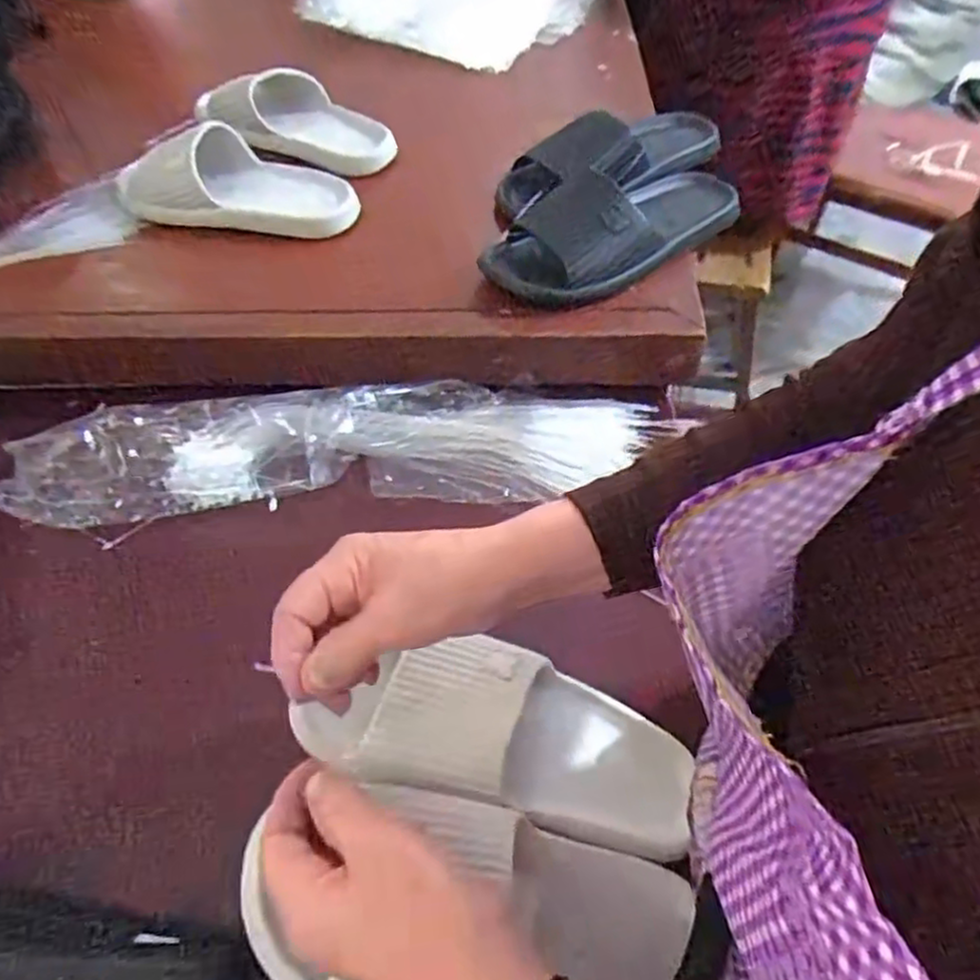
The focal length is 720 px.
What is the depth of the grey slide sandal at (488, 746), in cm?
43.9
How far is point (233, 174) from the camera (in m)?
0.71
